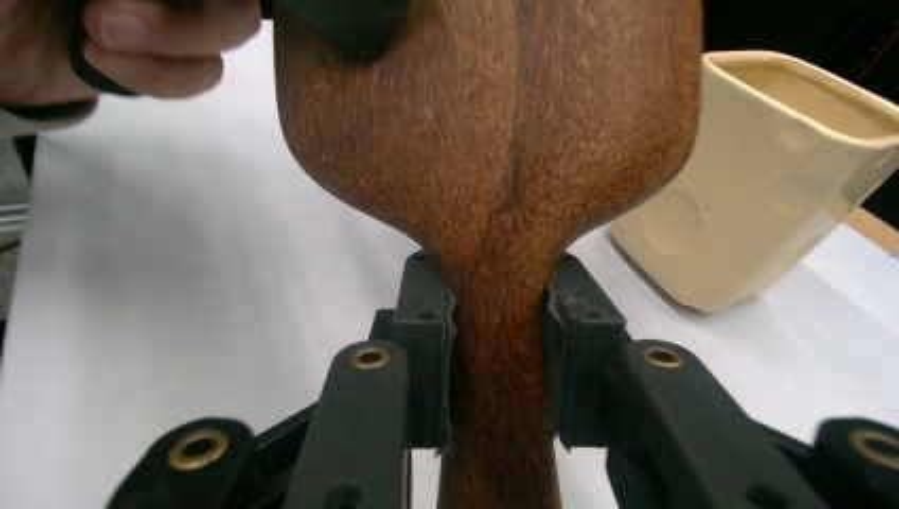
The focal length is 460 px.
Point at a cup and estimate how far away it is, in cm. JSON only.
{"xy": [794, 155], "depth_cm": 18.0}
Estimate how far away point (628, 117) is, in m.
0.085
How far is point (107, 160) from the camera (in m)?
0.246
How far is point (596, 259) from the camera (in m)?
0.265
